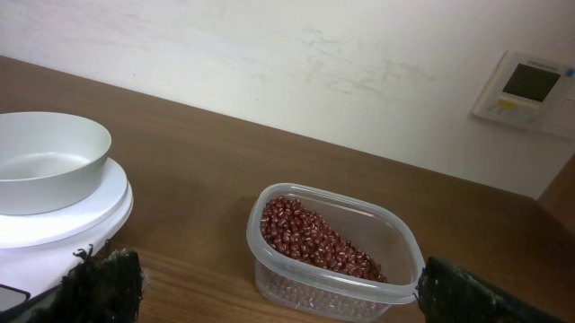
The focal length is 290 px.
Distance from the fingertips to the scale @ (42, 237): twenty-four centimetres.
In the left-right direction, the white bowl @ (55, 144) is displaced from the claw by twenty-five centimetres to the left.
Depth-wise, along the approach, the white bowl @ (55, 144) lies in front of the fingers by twenty-one centimetres.
